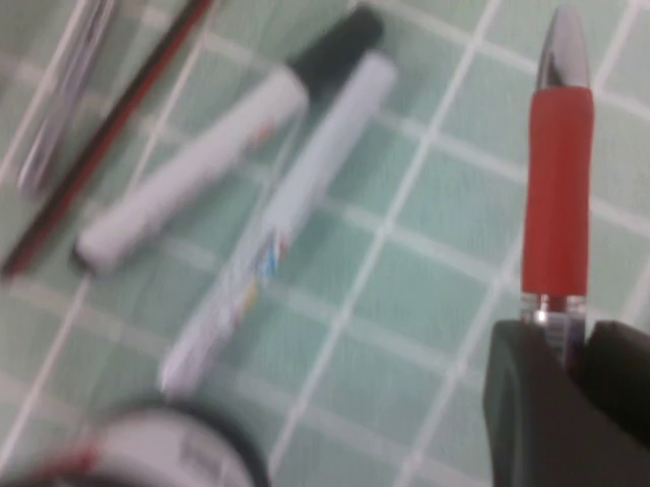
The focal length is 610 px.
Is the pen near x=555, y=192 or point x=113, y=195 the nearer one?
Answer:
the pen near x=555, y=192
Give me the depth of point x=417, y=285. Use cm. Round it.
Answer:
24 cm
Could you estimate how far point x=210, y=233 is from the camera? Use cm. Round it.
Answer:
24 cm
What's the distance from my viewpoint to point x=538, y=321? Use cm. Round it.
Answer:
11 cm
